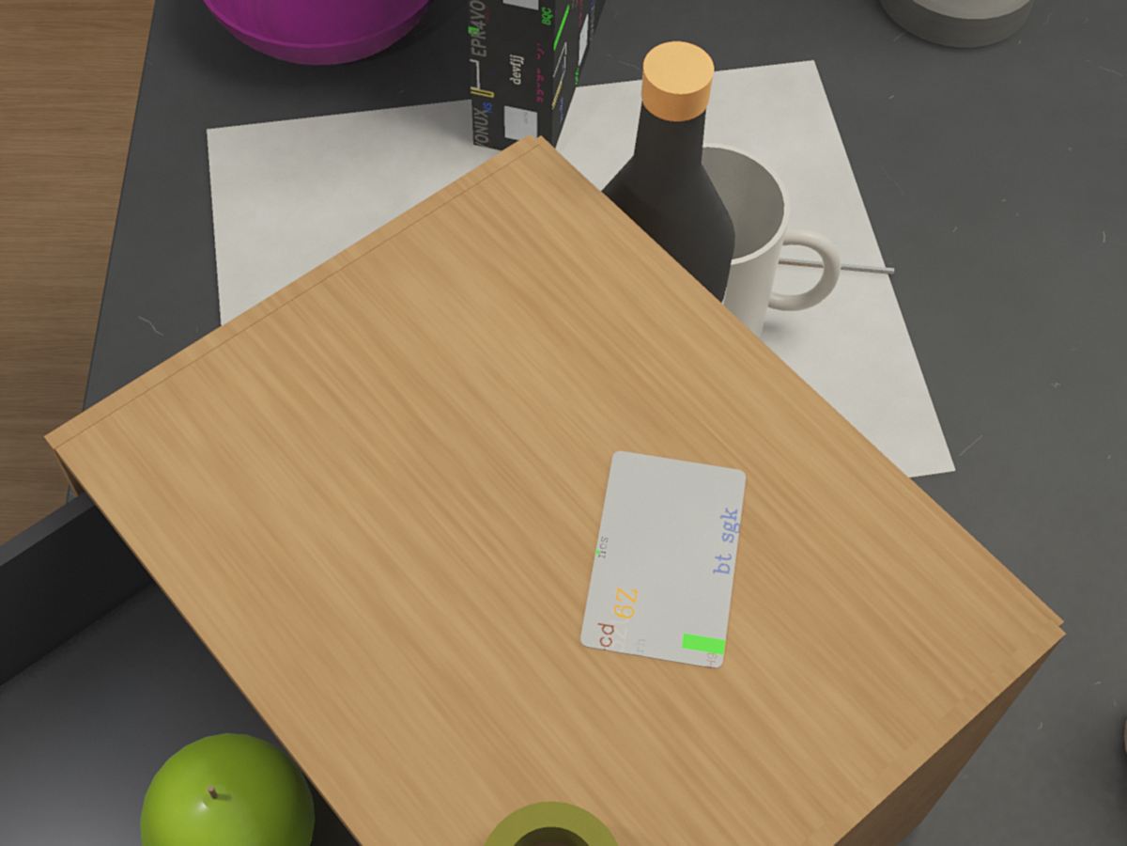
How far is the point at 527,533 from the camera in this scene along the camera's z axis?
0.60 m

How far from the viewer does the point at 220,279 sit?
966 millimetres

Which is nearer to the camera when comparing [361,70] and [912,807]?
[912,807]

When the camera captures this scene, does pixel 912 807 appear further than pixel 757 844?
Yes

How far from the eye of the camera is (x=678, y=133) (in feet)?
2.21

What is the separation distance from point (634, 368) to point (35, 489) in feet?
3.58

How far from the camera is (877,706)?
57.2 centimetres

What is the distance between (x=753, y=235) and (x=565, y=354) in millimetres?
318

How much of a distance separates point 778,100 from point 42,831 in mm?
669

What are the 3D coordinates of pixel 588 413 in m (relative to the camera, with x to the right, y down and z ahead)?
(0.010, -0.004, 0.634)

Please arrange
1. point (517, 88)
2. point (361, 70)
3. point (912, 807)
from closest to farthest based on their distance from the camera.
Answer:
1. point (912, 807)
2. point (517, 88)
3. point (361, 70)

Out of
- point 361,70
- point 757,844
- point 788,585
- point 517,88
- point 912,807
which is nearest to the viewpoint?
point 757,844

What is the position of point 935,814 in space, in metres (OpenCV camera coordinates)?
(0.194, 0.204, 0.805)

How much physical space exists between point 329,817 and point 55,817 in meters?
0.12

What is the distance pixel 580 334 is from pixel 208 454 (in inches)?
6.36

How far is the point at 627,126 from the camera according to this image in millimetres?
1039

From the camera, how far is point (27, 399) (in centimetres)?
162.6

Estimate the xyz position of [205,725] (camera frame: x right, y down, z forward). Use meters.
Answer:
(-0.158, 0.134, 0.683)

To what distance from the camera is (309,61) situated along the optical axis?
102.0 cm

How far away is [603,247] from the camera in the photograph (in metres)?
0.68

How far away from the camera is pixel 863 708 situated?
57.2 cm

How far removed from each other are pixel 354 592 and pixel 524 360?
0.12 m

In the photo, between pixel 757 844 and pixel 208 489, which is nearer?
pixel 757 844
